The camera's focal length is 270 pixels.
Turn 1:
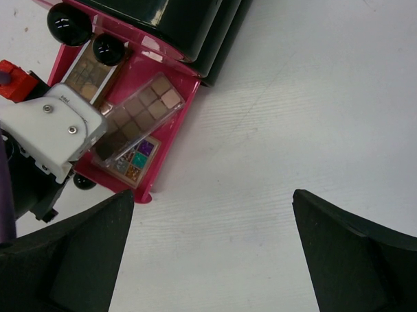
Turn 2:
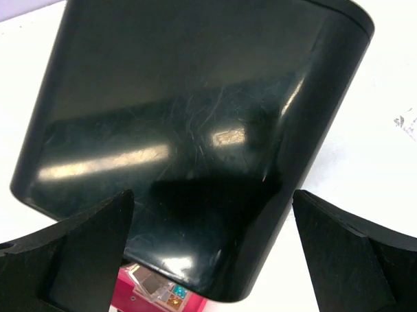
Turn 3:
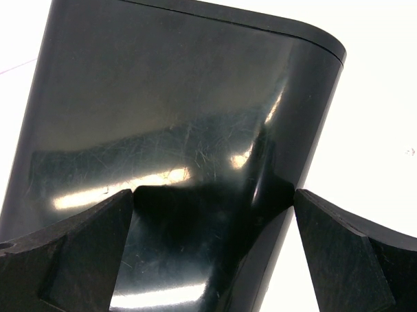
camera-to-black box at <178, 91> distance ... 0.15 m
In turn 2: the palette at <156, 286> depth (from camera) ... 0.33 m
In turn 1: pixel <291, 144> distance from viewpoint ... 0.34 m
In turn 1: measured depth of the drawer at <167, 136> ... 0.34 m
